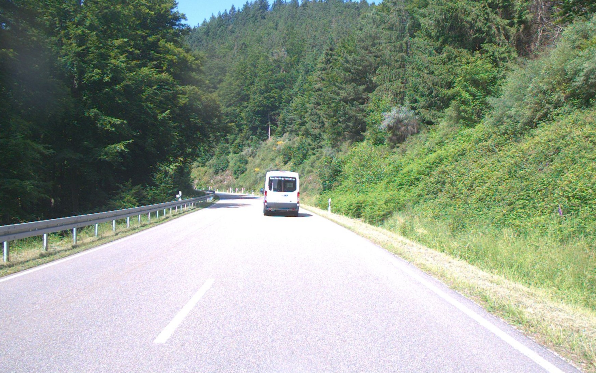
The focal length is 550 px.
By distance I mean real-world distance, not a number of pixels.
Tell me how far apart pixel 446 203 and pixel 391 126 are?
83.1 feet

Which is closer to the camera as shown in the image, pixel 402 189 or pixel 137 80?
pixel 402 189

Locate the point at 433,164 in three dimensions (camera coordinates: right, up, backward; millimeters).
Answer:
(7041, 1093, -28488)

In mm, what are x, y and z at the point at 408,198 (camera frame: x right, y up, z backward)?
(5327, -536, -26331)

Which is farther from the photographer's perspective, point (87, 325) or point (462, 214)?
point (462, 214)

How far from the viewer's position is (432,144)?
34426 millimetres

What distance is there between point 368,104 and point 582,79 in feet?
175

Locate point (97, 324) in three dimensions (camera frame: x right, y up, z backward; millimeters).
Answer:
(-2304, -1516, -6346)

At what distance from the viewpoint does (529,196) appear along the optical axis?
15.3m

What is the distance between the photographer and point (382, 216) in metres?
26.8

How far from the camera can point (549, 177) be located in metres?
15.5

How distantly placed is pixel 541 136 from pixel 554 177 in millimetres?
3664

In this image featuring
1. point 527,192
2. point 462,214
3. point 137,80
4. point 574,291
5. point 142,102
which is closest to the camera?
point 574,291

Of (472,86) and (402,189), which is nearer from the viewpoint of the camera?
(402,189)

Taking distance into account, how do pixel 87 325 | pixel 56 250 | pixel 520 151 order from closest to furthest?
pixel 87 325
pixel 56 250
pixel 520 151

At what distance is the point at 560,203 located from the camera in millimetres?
12359

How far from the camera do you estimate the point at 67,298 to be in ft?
25.7

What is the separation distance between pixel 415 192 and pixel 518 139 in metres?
5.90

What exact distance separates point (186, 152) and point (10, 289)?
67127 mm

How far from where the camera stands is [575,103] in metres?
20.9

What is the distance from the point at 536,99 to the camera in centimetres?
2206

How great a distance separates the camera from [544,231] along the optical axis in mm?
12768

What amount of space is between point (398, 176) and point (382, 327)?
2690 centimetres
